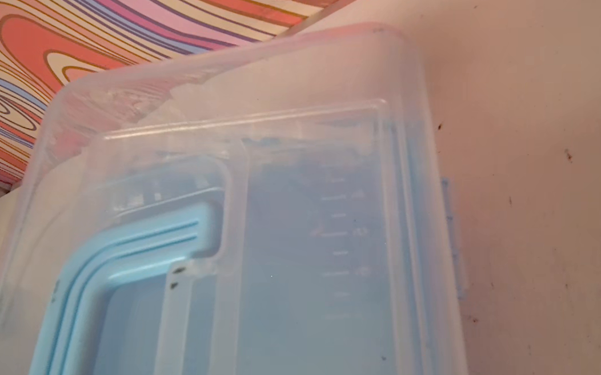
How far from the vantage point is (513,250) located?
0.186 metres

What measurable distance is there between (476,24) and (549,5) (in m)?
0.040

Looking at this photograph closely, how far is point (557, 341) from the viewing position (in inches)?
6.27

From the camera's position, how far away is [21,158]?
0.717 meters

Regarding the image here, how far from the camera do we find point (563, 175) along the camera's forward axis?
0.190m

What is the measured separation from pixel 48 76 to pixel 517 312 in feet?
1.935

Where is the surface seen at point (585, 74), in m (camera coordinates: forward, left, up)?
(0.206, -0.148, 0.053)

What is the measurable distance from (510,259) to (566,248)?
0.93 inches

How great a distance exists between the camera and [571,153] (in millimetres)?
192

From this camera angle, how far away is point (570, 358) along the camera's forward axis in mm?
154

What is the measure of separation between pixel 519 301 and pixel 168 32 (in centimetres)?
42.4

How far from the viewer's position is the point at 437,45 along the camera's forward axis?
27.3 cm

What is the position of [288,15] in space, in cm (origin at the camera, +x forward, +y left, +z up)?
(41.2, 1.2, 15.9)

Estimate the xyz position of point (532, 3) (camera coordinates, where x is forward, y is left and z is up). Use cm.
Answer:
(24.4, -13.9, 10.1)

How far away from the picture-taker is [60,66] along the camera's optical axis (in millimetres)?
512

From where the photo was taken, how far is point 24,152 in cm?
69.6

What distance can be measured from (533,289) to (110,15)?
18.27 inches
